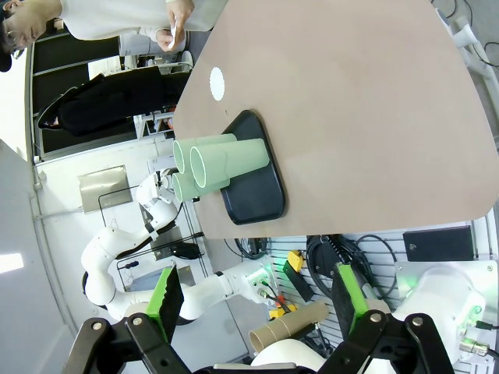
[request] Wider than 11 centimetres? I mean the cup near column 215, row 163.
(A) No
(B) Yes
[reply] A
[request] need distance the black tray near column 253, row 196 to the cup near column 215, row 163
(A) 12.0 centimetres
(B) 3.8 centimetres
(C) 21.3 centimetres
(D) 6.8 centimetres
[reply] C
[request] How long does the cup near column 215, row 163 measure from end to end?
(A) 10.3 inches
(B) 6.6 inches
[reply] B
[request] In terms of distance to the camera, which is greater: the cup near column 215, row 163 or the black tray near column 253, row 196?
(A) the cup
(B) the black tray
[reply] B
